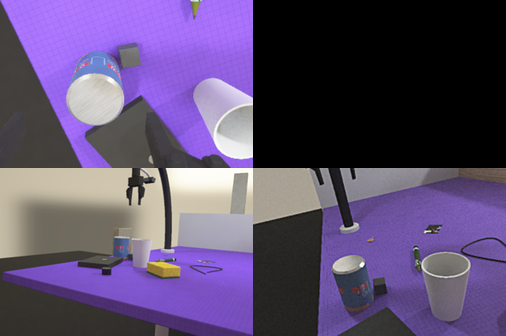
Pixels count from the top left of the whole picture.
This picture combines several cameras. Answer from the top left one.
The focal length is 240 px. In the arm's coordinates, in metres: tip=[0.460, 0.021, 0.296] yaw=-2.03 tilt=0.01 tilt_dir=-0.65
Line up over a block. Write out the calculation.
Block: at (129, 55)
Where the gripper would land: (97, 30)
Offset right in the image ≈ 0.049 m
Offset up in the image ≈ -0.032 m
Image right, in the arm's axes = (cos(yaw), sin(yaw)) = (cos(-2.03), sin(-2.03)) = (-0.443, -0.896)
Image up, in the arm's axes = (-sin(yaw), cos(yaw)) = (0.896, -0.443)
Move = offset right × image right + offset up × image up = 0.049 × (-0.443, -0.896) + (-0.032) × (0.896, -0.443) = (-0.050, -0.030) m
Goal = tip + move = (0.460, 0.021) + (-0.050, -0.030) = (0.410, -0.009) m
Distance to move = √((-0.050)² + (-0.030)²) = 0.058 m
Already lined up (within 0.02 m)? 0.058 ≥ 0.02, so no
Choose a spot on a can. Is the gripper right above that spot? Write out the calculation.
Can: at (96, 89)
Where the gripper would land: (97, 30)
Offset right in the image ≈ 0.002 m
Offset up in the image ≈ -0.053 m
Image right, in the arm's axes = (cos(yaw), sin(yaw)) = (cos(-2.03), sin(-2.03)) = (-0.443, -0.896)
Image up, in the arm's axes = (-sin(yaw), cos(yaw)) = (0.896, -0.443)
Move = offset right × image right + offset up × image up = 0.002 × (-0.443, -0.896) + (-0.053) × (0.896, -0.443) = (-0.048, 0.022) m
Goal = tip + move = (0.460, 0.021) + (-0.048, 0.022) = (0.412, 0.043) m
Distance to move = √((-0.048)² + 0.022²) = 0.053 m
Lined up (within 0.02 m)? 0.053 ≥ 0.02, so no
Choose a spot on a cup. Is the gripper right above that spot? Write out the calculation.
Cup: at (240, 124)
Where the gripper would land: (97, 30)
Offset right in the image ≈ 0.219 m
Offset up in the image ≈ -0.135 m
Image right, in the arm's axes = (cos(yaw), sin(yaw)) = (cos(-2.03), sin(-2.03)) = (-0.443, -0.896)
Image up, in the arm's axes = (-sin(yaw), cos(yaw)) = (0.896, -0.443)
Move = offset right × image right + offset up × image up = 0.219 × (-0.443, -0.896) + (-0.135) × (0.896, -0.443) = (-0.218, -0.136) m
Goal = tip + move = (0.460, 0.021) + (-0.218, -0.136) = (0.242, -0.115) m
Distance to move = √((-0.218)² + (-0.136)²) = 0.257 m
Lined up (within 0.02 m)? 0.257 ≥ 0.02, so no
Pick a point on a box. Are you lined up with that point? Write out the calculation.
Box: at (131, 149)
Where the gripper would land: (97, 30)
Offset right in the image ≈ 0.060 m
Offset up in the image ≈ -0.211 m
Image right, in the arm's axes = (cos(yaw), sin(yaw)) = (cos(-2.03), sin(-2.03)) = (-0.443, -0.896)
Image up, in the arm's axes = (-sin(yaw), cos(yaw)) = (0.896, -0.443)
Move = offset right × image right + offset up × image up = 0.060 × (-0.443, -0.896) + (-0.211) × (0.896, -0.443) = (-0.216, 0.040) m
Goal = tip + move = (0.460, 0.021) + (-0.216, 0.040) = (0.244, 0.061) m
Distance to move = √((-0.216)² + 0.040²) = 0.220 m
Lined up (within 0.02 m)? 0.220 ≥ 0.02, so no
